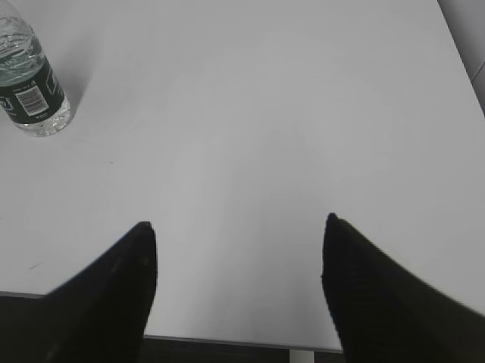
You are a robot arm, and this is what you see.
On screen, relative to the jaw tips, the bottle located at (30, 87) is higher.
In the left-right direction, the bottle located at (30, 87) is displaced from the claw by 195 mm to the left.
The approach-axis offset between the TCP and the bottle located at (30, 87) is 262 mm.
